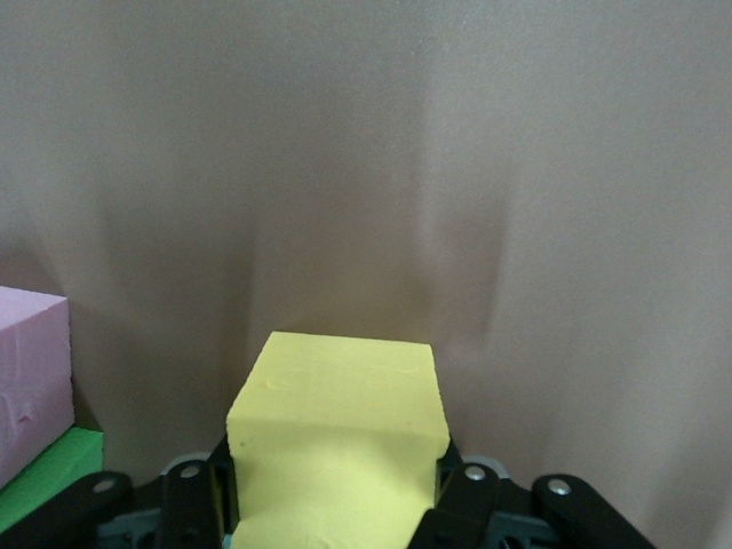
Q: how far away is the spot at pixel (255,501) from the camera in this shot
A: 12.3 centimeters
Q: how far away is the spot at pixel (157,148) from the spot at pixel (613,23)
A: 15.5 centimeters
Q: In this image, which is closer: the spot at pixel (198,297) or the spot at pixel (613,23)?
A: the spot at pixel (613,23)
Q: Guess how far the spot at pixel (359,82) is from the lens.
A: 14.5 centimeters
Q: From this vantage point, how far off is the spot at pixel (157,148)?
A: 15.4 centimeters
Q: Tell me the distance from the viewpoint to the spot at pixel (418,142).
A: 15.0 centimeters
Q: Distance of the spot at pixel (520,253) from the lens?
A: 16.0 centimeters
